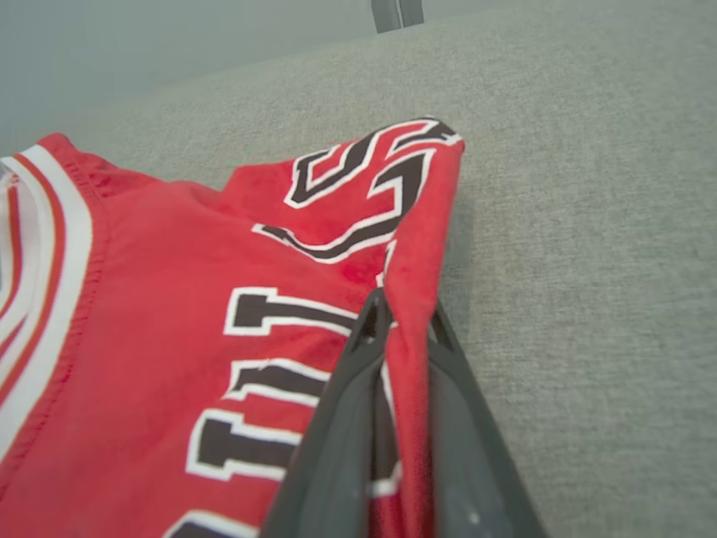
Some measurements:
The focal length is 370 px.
- Who's farther from the camera here, pixel 203,81 or pixel 505,320?
- Between pixel 203,81 and pixel 505,320, the greater distance from the camera belongs to pixel 203,81.
- Taking pixel 545,288 as the closer one, how much farther is pixel 685,112?
- The distance from the camera to pixel 685,112 minus the distance to pixel 545,288 comes out to 25 mm.
- Which one is deeper in the image, pixel 548,479 or pixel 121,48?
- From the camera's viewpoint, the farther of pixel 121,48 and pixel 548,479 is pixel 121,48.
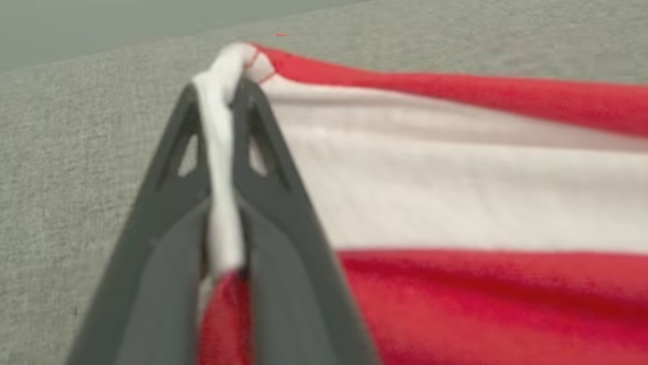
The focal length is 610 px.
- Who's farther from the camera here, pixel 539,25 or pixel 35,178?
- Between pixel 539,25 and pixel 35,178, the greater distance from the camera belongs to pixel 539,25.
- Which one is deeper in the image, pixel 315,47 or pixel 9,319?
- From the camera's viewpoint, the farther of pixel 9,319 and pixel 315,47 is pixel 315,47.
